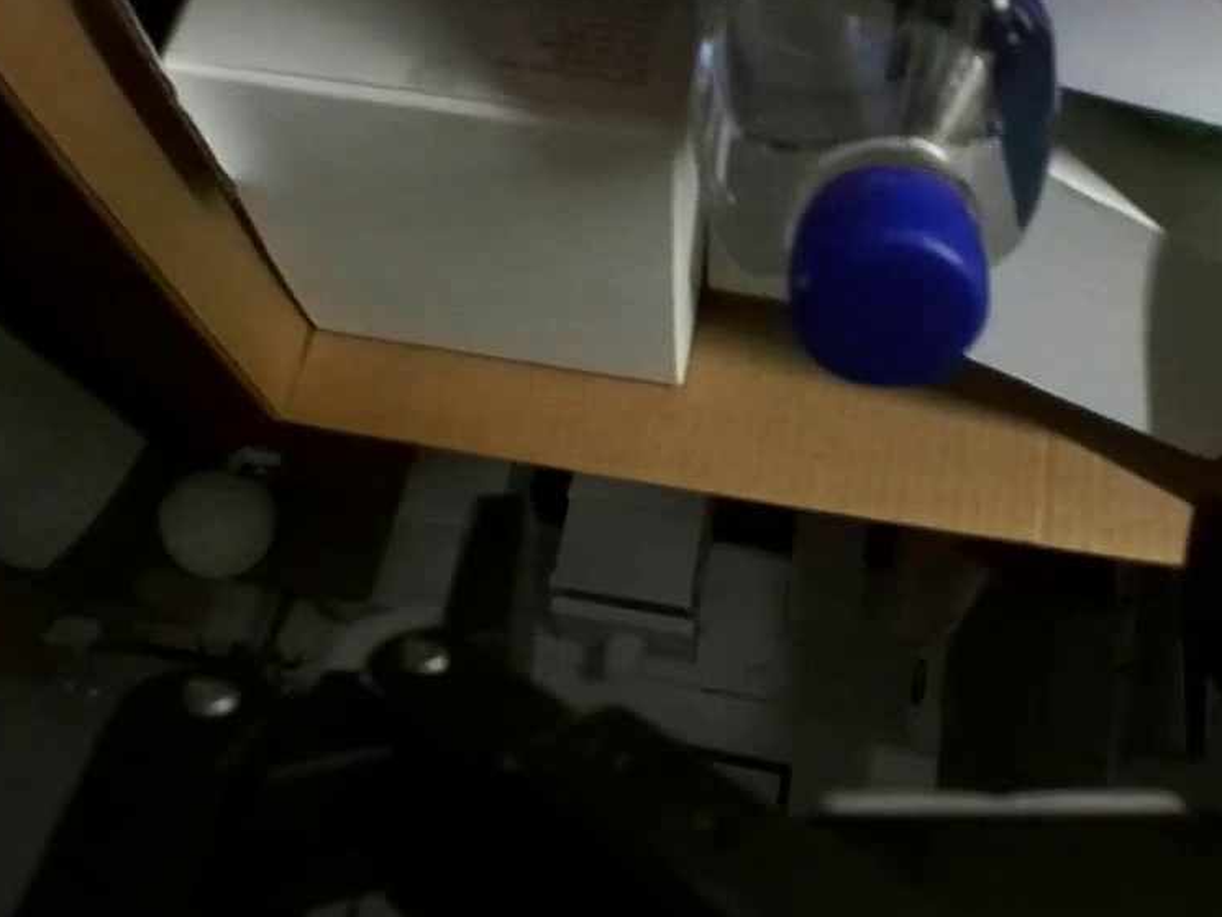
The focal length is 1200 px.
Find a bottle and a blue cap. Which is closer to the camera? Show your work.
Bottle: pixel (878, 72), depth ≈ 20.4 cm
Blue cap: pixel (886, 256), depth ≈ 17.5 cm
Compare the depths: 17.5 < 20.4
Answer: blue cap
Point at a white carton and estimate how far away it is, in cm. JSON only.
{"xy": [427, 59], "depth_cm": 31.8}
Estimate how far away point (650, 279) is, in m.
0.377
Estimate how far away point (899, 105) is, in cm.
20.0
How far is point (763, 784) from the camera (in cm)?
325.0
